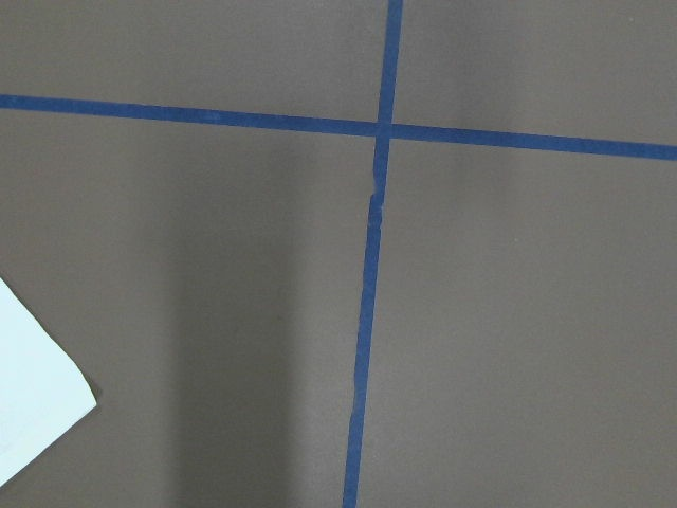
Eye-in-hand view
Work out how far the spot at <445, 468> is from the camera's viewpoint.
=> ~35.2 centimeters
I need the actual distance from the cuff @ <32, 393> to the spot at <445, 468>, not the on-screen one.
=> ~30.7 centimeters
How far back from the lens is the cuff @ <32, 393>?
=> ~35.9 centimeters
